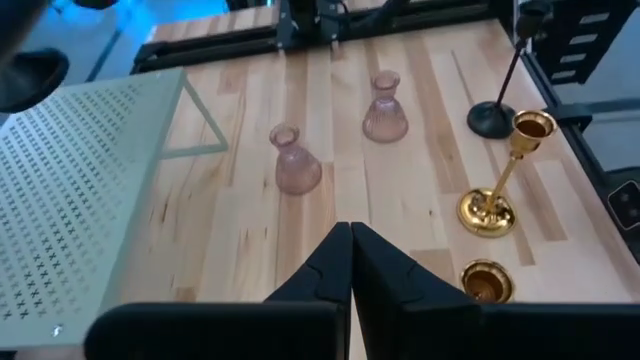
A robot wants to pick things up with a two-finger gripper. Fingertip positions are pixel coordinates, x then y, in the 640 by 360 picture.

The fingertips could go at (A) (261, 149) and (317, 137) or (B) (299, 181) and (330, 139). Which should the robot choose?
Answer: A

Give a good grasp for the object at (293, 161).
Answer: [[274, 169], [305, 130]]

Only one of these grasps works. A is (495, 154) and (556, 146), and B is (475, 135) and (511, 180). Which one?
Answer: A

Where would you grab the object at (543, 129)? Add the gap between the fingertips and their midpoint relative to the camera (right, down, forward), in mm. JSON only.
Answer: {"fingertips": [[493, 133], [554, 155]], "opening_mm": 54, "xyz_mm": [187, -37, 300]}

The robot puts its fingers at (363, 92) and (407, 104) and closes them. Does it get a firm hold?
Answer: Yes

